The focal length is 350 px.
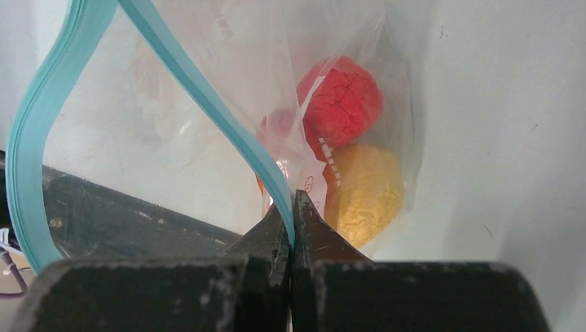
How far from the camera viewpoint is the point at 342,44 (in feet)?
1.004

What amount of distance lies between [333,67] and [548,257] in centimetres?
23.5

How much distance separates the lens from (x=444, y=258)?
0.315 m

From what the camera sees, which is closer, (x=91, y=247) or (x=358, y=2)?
(x=358, y=2)

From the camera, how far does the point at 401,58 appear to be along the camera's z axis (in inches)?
11.65

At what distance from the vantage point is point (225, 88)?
339 millimetres

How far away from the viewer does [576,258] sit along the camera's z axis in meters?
0.280

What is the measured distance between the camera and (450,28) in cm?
28.0

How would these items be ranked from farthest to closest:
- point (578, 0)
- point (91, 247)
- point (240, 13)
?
1. point (91, 247)
2. point (240, 13)
3. point (578, 0)

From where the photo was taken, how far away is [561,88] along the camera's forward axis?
10.34 inches

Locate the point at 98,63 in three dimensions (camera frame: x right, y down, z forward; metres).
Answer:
(-0.225, -0.119, 0.400)

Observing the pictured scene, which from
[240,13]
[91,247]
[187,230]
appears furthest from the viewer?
[91,247]

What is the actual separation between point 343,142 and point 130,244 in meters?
0.308

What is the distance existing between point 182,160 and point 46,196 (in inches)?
8.82

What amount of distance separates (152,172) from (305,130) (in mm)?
221

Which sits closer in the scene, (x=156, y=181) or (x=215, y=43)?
(x=215, y=43)

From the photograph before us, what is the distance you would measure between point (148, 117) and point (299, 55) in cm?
18.9

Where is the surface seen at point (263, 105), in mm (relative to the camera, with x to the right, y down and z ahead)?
(-28, -58, 335)

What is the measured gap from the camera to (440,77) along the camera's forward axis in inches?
11.37

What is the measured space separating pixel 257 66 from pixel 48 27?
283mm

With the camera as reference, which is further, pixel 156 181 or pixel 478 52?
pixel 156 181

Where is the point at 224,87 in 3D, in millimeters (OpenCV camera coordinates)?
(-66, -76, 339)

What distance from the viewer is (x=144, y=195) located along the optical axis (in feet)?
1.353
